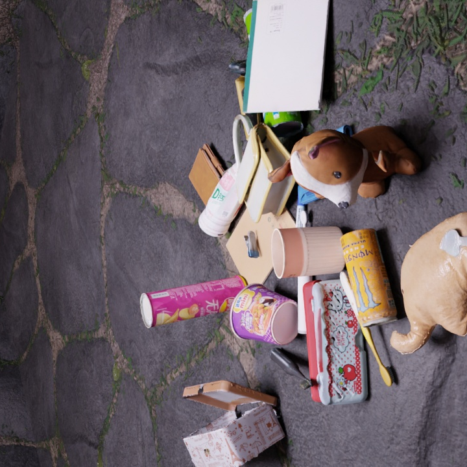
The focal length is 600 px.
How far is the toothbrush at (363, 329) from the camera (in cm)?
93.5
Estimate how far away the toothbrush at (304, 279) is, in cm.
106.8
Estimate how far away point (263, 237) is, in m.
1.194
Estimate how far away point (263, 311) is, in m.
1.052
